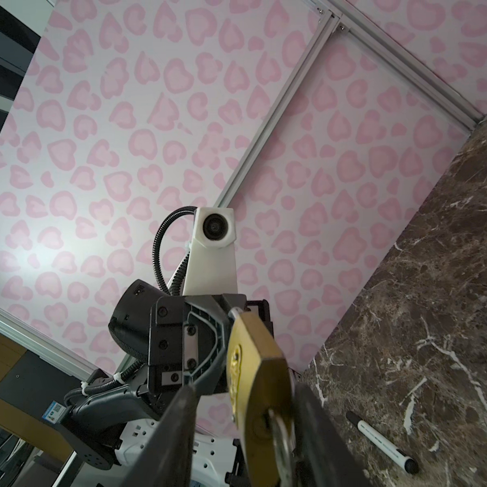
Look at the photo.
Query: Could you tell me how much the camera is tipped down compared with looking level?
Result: 6°
